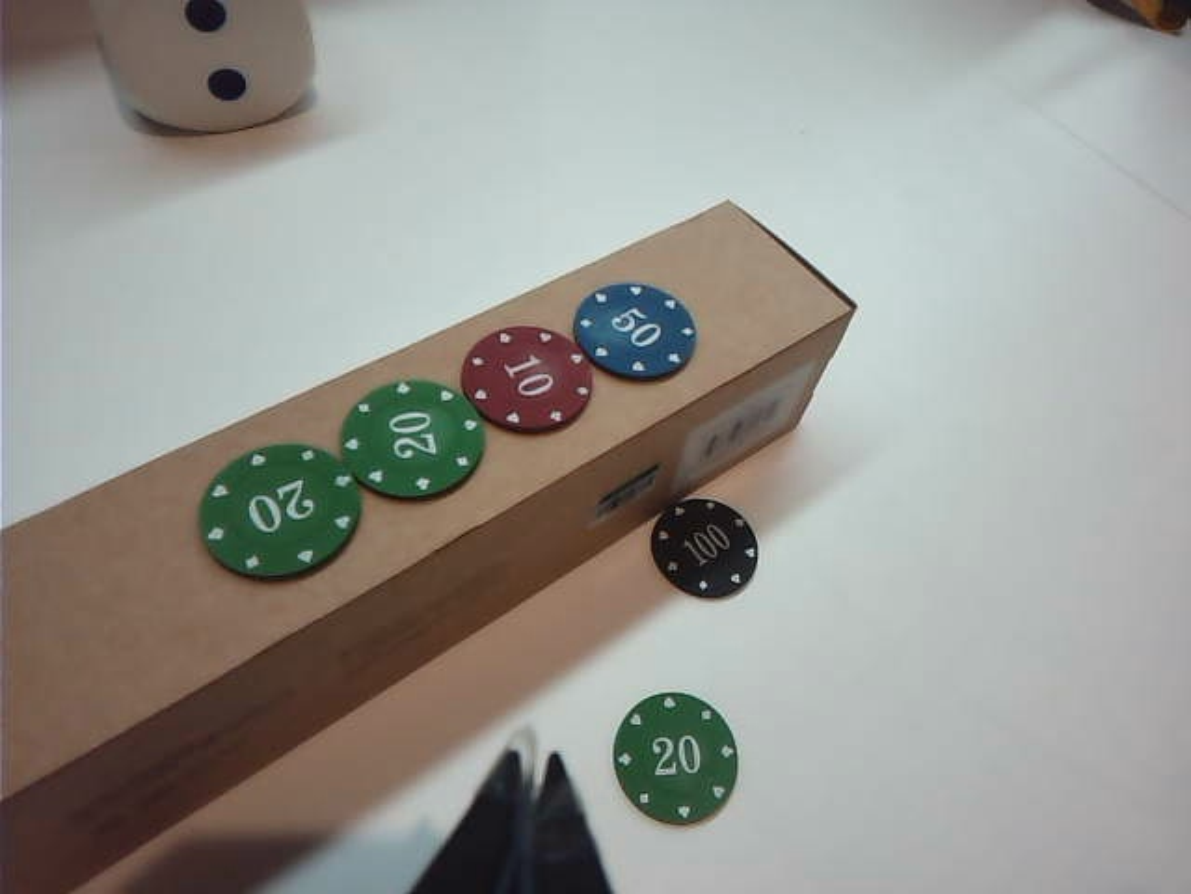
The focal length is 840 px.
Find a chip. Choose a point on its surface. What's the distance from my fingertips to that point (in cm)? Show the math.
Where the fingertips would meet: at (528, 788), depth: about 9.5 cm
Chip: at (706, 548), depth: about 30.3 cm
Ahead = object depth - fingertip depth = 30.3 - 9.5 = 20.8 cm
Right of the fingertips: about 4.3 cm
Down from the fingertips: about -0.2 cm
Total distance = sqrt(ahead^2 + right^2 + down^2) = sqrt(20.8^2 + 4.3^2 + (-0.2)^2) = 21.2 cm
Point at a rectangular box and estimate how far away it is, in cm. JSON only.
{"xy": [112, 636], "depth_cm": 19.6}
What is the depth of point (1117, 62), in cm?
53.1
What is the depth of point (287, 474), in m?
0.222
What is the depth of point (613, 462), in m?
0.250
